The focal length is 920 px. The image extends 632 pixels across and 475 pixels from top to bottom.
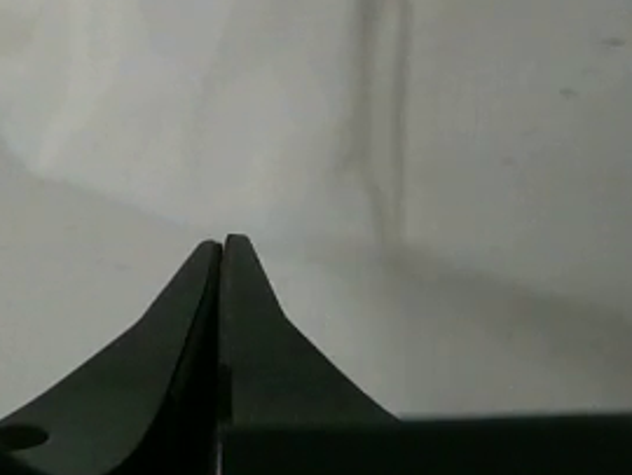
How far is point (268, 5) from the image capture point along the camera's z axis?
0.649 ft

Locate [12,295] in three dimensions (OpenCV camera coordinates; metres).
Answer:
(-0.097, 0.018, 0.291)

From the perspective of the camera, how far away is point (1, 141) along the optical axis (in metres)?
0.277

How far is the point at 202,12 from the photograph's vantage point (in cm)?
21.1

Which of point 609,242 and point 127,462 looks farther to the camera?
point 609,242

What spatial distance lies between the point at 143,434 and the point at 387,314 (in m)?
0.123

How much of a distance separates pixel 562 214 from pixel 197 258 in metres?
0.068

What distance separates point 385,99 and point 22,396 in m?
0.178

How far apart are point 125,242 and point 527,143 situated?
122mm

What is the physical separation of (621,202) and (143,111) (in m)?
0.122

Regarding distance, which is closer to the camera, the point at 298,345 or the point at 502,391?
the point at 298,345

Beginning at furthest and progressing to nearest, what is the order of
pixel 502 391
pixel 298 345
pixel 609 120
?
pixel 502 391
pixel 609 120
pixel 298 345

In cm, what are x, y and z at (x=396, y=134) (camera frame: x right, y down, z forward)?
(1.6, -2.1, 18.4)

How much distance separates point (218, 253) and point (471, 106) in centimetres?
6.0

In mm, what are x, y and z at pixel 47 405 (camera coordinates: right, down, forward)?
(-25, 15, 85)

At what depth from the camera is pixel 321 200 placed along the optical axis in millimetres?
201

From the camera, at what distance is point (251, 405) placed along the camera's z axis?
84 mm

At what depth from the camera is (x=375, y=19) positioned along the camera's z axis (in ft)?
0.594

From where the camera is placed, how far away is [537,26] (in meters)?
0.160

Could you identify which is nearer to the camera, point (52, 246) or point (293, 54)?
point (293, 54)

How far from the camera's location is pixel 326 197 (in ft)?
0.654

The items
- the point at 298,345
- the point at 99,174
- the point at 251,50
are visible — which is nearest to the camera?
the point at 298,345

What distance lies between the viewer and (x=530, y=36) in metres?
0.162
